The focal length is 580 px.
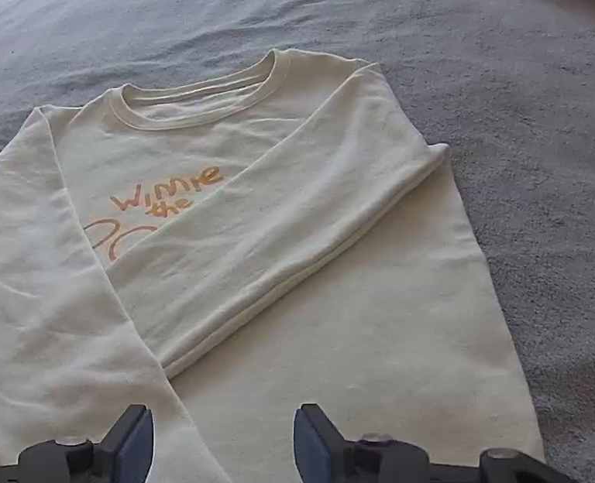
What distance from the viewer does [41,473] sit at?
0.077 metres

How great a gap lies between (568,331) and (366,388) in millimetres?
104

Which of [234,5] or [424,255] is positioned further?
[234,5]

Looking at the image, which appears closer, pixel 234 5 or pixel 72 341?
pixel 72 341

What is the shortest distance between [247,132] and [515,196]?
0.642 feet

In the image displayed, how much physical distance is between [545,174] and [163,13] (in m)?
0.523

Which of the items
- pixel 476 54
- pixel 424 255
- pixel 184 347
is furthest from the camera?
pixel 476 54

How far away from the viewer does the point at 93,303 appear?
0.299 meters

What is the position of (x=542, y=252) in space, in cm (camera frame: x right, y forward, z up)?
(13.5, 29.7, -0.5)

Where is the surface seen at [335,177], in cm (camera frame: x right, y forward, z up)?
(2.4, 35.7, 4.0)

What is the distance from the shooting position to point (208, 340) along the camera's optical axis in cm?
26.8

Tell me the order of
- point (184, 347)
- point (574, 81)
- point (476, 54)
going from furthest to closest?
1. point (476, 54)
2. point (574, 81)
3. point (184, 347)

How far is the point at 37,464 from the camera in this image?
0.080 metres

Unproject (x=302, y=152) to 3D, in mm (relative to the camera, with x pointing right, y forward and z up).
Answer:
(4, 389, 61)

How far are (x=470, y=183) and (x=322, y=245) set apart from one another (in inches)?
4.47

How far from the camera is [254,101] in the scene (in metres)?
0.442

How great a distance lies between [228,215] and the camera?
0.350m

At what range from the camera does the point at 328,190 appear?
1.141ft

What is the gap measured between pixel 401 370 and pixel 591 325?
0.100 m

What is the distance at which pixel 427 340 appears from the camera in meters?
0.260

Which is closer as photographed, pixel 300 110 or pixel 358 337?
pixel 358 337

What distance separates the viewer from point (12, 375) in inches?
10.16

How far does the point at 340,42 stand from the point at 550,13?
235mm
